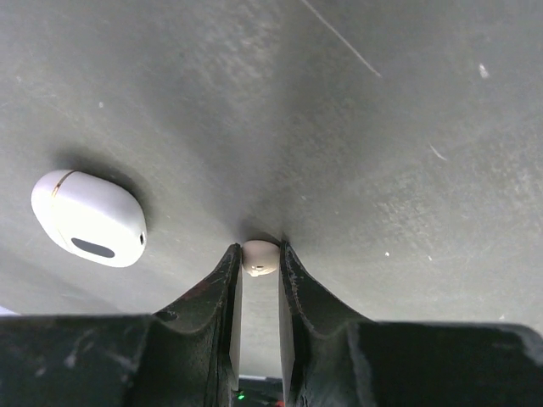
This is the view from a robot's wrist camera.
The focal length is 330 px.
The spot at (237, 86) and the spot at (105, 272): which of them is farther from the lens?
the spot at (105, 272)
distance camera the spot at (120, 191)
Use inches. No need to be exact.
about 5 in
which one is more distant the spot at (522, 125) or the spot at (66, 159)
the spot at (66, 159)
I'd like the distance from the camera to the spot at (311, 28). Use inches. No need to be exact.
about 3 in
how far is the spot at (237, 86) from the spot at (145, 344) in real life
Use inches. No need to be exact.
about 3 in
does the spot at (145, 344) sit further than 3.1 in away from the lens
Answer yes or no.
no
